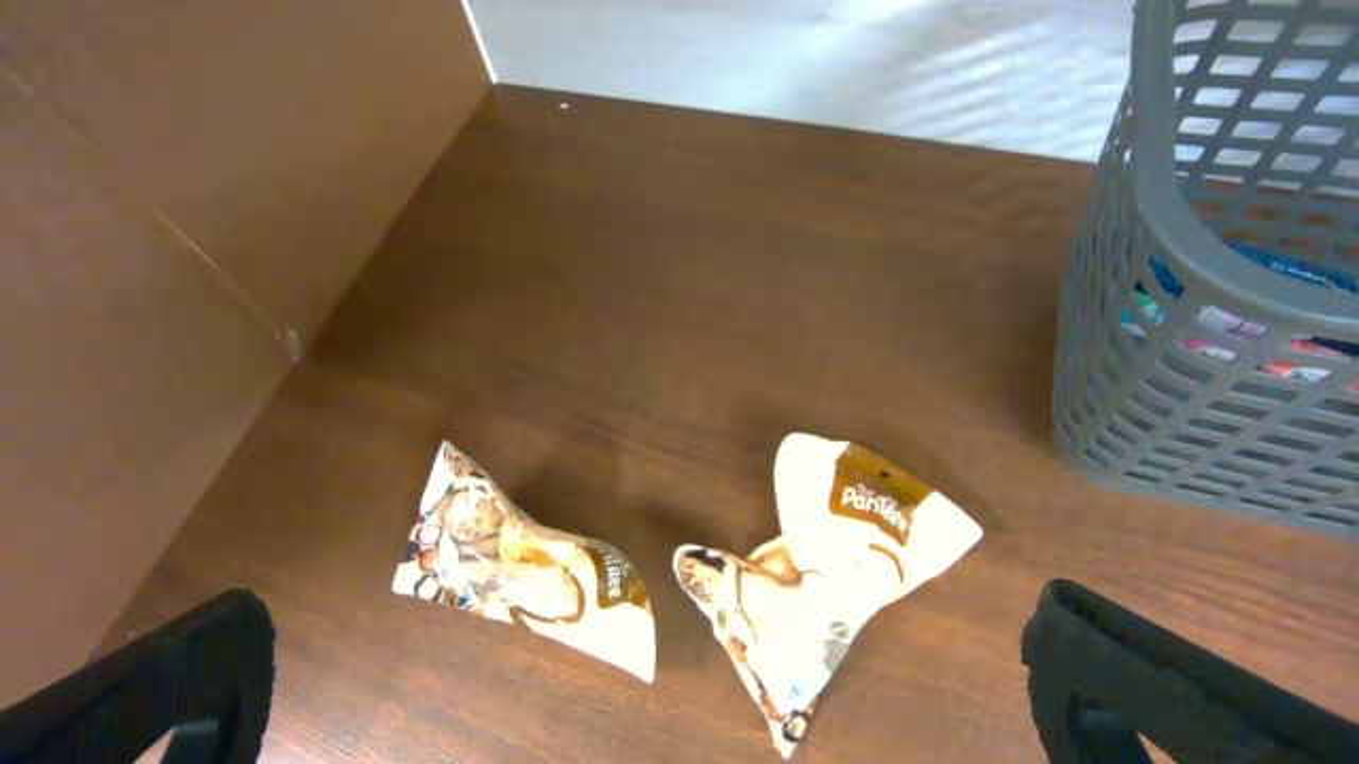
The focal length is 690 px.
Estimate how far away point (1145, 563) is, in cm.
48.0
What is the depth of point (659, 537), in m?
0.532
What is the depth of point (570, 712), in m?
0.478
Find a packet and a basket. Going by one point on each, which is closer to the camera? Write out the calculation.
Packet: pixel (525, 574), depth ≈ 48.2 cm
Basket: pixel (1205, 385), depth ≈ 34.2 cm
Comparison: 34.2 < 48.2
Closer to the camera: basket
